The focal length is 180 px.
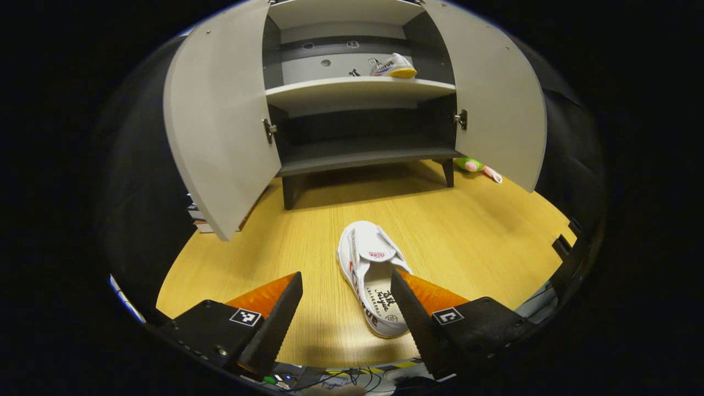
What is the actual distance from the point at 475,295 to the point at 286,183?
0.485 metres

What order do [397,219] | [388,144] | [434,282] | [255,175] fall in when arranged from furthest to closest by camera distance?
[388,144]
[397,219]
[255,175]
[434,282]

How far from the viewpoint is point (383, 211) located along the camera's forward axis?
401 millimetres

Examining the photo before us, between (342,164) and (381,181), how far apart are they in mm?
194

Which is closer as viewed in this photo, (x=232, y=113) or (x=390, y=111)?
(x=232, y=113)

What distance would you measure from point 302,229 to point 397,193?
265 millimetres

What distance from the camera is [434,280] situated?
0.230 metres

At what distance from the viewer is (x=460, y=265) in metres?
0.242

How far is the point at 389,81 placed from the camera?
27.8 centimetres

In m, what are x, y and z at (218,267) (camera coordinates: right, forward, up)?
(-0.291, 0.280, -0.170)

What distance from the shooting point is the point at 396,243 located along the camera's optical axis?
31.2 cm

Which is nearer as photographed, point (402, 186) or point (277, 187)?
point (402, 186)

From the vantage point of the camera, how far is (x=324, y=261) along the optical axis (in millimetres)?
297

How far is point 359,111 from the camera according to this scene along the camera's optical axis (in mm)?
534

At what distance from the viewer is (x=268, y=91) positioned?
27.2 centimetres

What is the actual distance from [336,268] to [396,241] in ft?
0.412

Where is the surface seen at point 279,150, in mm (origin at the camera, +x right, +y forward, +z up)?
(-181, 405, 144)

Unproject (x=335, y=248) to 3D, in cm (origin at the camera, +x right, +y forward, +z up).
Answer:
(-2.8, 32.0, -10.5)

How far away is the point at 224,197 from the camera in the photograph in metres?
0.182

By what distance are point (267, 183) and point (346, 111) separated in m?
0.408

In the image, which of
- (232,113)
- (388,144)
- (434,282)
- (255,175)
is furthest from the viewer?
(388,144)

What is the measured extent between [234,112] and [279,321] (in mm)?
297

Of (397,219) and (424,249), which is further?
(397,219)
